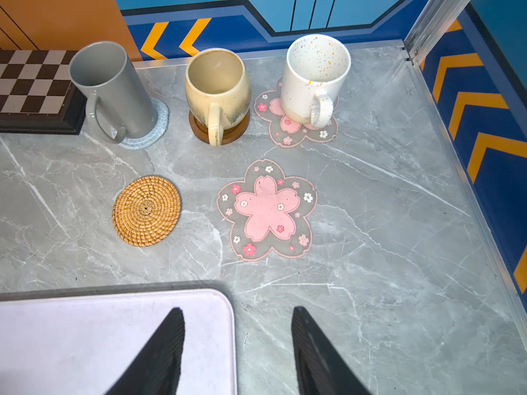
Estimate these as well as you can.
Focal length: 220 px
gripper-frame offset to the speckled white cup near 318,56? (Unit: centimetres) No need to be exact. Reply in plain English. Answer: The fingertips will meet the speckled white cup near 318,56 after a gripper-frame move of 12 cm right, 11 cm up and 34 cm forward.
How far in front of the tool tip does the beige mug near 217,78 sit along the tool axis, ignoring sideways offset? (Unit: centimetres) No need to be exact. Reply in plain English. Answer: The fingertips would draw level with the beige mug near 217,78 after a forward move of 34 cm.
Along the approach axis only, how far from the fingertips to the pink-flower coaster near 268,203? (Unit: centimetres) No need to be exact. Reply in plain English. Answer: The fingertips would draw level with the pink-flower coaster near 268,203 after a forward move of 24 cm.
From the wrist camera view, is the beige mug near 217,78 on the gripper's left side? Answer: yep
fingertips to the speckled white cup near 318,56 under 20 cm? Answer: nope
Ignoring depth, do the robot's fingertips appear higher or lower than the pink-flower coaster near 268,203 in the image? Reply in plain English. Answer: In the image, the robot's fingertips appear lower than the pink-flower coaster near 268,203.
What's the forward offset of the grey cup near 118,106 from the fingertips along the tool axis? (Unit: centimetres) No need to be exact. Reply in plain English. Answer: The gripper's remaining advance to be level with the grey cup near 118,106 is 28 cm.
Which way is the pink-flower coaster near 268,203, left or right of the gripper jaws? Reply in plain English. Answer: To grasp the pink-flower coaster near 268,203, the jaws have to slide right.
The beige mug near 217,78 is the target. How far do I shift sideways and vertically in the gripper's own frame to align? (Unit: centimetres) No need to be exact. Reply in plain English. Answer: The sideways and vertical offset from the gripper's axis to the beige mug near 217,78 is 4 cm left and 8 cm up.
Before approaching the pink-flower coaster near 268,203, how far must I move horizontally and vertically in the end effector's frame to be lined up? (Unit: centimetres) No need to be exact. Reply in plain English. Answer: To line the gripper up with the pink-flower coaster near 268,203 in its own frame, it should move 4 cm right and 8 cm down.
